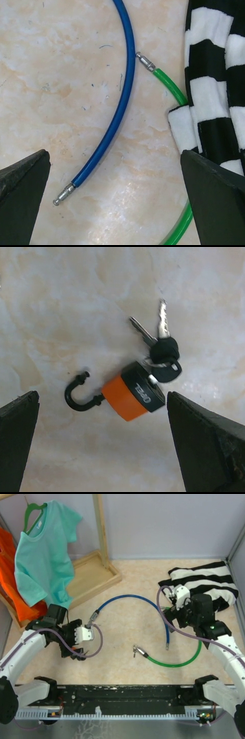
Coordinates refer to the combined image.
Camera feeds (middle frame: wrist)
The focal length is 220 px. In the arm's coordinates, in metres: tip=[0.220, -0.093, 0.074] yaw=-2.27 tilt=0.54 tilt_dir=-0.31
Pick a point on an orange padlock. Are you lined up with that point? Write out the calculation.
Orange padlock: pixel (132, 398)
Spot straight below the gripper: (118, 365)
Error right in the picture ≈ 0.017 m
Error up in the picture ≈ -0.021 m
Picture right, in the arm's axes = (cos(yaw), sin(yaw)) = (cos(-2.27), sin(-2.27)) = (-0.644, -0.765)
Picture up, in the arm's axes = (-sin(yaw), cos(yaw)) = (0.765, -0.644)
Move = error right × picture right + error up × picture up = 0.017 × (-0.644, -0.765) + (-0.021) × (0.765, -0.644) = (-0.027, 0.001) m
New position = tip + move = (0.220, -0.093) + (-0.027, 0.001) = (0.193, -0.092) m
Distance to move = √((-0.027)² + 0.001²) = 0.027 m
Lined up (within 0.02 m)? 0.027 ≥ 0.02, so no
